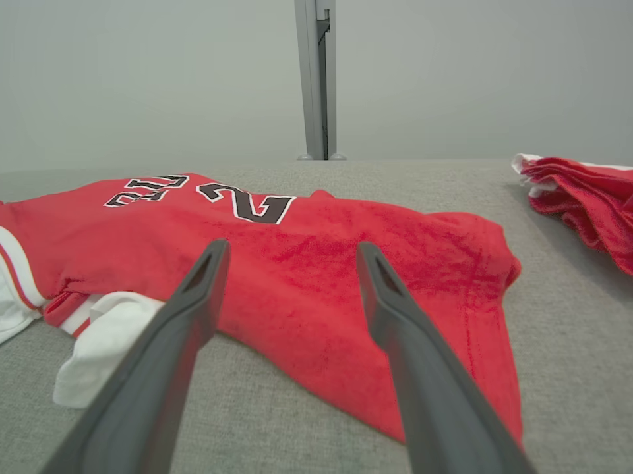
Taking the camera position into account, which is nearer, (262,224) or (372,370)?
(372,370)

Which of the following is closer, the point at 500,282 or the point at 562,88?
the point at 500,282

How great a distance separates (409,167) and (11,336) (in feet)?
1.204

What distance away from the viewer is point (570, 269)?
0.213 m

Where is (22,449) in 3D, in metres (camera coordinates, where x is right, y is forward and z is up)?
(-0.140, 0.138, -0.102)

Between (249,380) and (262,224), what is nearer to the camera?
(249,380)

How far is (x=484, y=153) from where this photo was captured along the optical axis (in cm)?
63.8

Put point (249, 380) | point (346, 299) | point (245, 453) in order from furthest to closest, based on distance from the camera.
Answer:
point (346, 299) → point (249, 380) → point (245, 453)

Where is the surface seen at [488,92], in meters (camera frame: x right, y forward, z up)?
(0.302, 0.573, 0.254)

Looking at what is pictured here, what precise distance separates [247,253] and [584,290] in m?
0.205

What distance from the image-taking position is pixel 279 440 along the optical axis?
14.1cm

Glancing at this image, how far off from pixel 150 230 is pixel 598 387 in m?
0.243

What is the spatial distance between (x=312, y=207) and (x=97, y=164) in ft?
2.604

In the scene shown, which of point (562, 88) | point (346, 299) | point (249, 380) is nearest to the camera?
point (249, 380)

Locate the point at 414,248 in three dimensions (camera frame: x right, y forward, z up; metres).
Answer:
(0.056, 0.188, -0.006)

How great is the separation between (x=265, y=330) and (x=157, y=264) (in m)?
0.069

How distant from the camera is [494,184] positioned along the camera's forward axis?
1.027 feet

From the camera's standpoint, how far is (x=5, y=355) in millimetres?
176

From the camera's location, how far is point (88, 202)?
0.784ft

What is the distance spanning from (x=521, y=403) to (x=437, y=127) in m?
0.568

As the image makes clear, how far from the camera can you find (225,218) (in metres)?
0.209

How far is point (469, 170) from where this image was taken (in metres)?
0.344

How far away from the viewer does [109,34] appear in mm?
584
